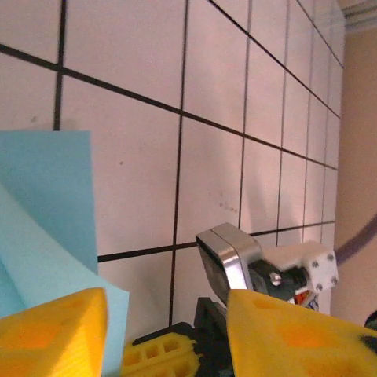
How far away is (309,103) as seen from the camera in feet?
1.564

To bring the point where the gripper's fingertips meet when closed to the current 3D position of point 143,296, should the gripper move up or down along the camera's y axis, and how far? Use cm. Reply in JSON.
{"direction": "down", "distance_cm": 3.8}

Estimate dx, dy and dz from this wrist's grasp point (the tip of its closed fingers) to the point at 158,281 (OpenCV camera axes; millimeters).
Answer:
(-14, 30, 124)

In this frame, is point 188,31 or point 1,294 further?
point 188,31

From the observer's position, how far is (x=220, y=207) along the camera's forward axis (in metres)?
0.282

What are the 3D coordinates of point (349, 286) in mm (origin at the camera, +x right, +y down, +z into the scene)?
(328, 201, 662)

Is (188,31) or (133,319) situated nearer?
(133,319)

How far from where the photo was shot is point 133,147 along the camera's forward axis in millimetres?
195

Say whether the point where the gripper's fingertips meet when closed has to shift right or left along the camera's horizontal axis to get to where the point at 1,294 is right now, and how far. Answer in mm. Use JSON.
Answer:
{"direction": "left", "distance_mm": 78}

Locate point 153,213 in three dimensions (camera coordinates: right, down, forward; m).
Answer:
(-0.024, 0.017, 0.211)

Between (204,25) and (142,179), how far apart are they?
14.2 cm

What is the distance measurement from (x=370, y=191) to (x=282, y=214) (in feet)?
1.142

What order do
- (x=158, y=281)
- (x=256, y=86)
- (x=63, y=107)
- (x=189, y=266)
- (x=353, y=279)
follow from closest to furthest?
(x=63, y=107) < (x=158, y=281) < (x=189, y=266) < (x=256, y=86) < (x=353, y=279)

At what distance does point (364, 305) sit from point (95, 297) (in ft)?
2.332

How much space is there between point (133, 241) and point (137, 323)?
55 millimetres

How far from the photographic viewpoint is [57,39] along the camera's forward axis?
150 millimetres

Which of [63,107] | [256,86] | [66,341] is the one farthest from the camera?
[256,86]

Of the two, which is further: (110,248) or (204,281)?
(204,281)

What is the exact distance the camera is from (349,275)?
66.1 centimetres

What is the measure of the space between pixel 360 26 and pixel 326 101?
24.1 centimetres

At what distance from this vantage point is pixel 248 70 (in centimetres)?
31.6

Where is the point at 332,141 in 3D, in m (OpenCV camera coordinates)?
(0.259, -0.085, 0.585)

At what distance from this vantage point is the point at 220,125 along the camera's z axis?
0.908ft

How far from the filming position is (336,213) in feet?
2.215

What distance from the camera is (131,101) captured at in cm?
19.1

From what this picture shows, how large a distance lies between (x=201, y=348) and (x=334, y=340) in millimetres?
129

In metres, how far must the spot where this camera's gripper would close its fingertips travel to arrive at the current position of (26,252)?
0.085
